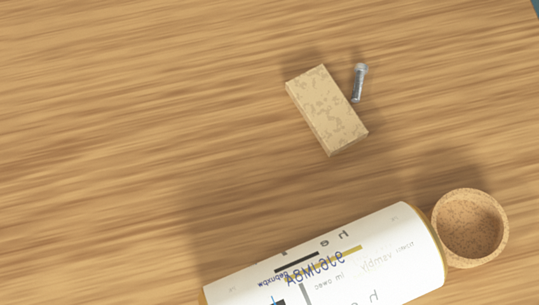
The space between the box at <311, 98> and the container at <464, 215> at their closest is 0.061 meters.
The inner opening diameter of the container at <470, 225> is 0.040 meters.
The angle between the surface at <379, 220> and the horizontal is 46°.
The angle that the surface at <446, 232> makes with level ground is 0°.
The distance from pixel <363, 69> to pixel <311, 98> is 0.042 meters.
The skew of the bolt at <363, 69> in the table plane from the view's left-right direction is 77°.
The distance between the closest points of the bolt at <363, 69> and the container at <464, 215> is 0.083 meters.
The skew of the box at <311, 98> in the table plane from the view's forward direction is 30°.
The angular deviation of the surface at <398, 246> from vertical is 87°.
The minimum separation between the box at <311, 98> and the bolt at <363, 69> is 0.004 meters.
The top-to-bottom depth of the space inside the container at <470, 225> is 0.016 meters.
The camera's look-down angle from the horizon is 71°.
